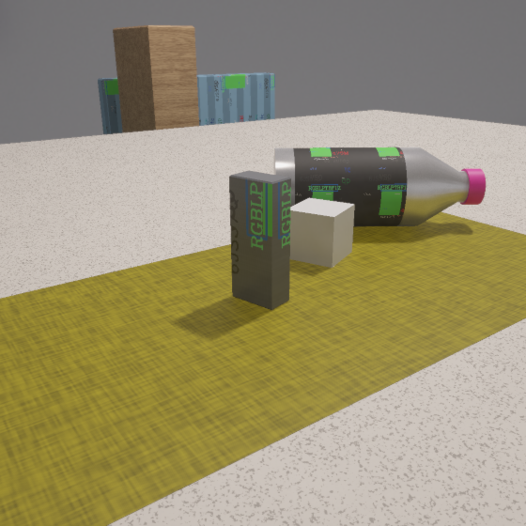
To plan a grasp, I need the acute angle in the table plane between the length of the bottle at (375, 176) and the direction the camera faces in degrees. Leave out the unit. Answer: 90
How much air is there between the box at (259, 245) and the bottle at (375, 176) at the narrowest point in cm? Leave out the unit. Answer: 10
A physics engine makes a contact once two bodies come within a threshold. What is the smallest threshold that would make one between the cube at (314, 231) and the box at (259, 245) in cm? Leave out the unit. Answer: 6
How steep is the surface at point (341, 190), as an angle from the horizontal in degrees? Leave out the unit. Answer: 80
